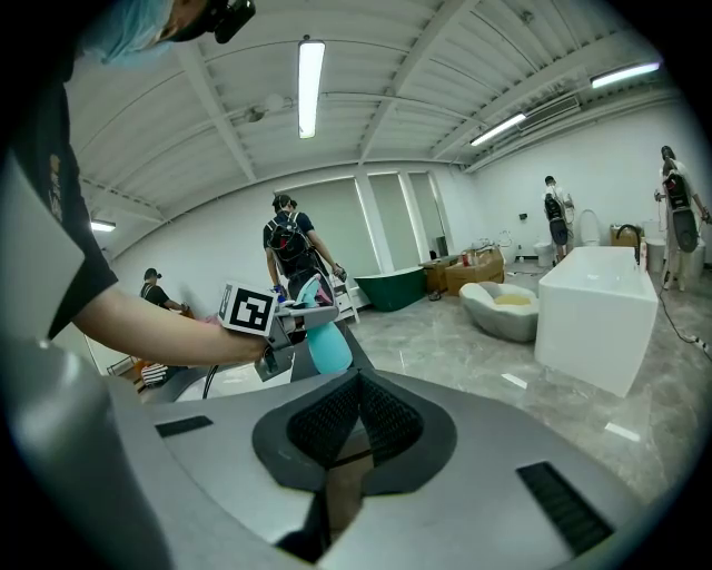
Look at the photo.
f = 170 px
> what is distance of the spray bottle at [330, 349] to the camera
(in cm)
~32.4cm
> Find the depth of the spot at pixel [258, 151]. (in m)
~1.861m
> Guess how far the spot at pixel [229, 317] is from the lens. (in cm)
~20.3cm
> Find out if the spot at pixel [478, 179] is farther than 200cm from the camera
yes
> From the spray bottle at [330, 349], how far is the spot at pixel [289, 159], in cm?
~319.2cm
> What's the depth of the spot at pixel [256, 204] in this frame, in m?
~2.500m
